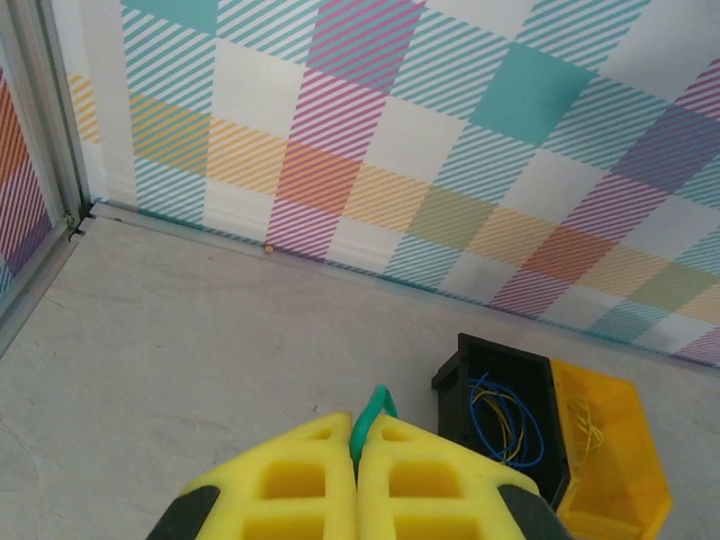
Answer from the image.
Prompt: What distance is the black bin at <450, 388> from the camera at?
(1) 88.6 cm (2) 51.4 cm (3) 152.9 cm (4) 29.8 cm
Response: 2

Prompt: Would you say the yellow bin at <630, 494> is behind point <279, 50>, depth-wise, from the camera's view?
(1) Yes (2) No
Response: 1

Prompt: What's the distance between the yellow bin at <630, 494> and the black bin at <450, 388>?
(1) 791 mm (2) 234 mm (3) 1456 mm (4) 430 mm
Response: 2

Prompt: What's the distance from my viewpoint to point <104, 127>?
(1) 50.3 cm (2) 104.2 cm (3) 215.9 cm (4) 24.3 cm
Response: 1

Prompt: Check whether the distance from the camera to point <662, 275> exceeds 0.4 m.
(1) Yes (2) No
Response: 1

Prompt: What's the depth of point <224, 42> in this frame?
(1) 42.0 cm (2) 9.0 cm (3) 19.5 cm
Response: 1

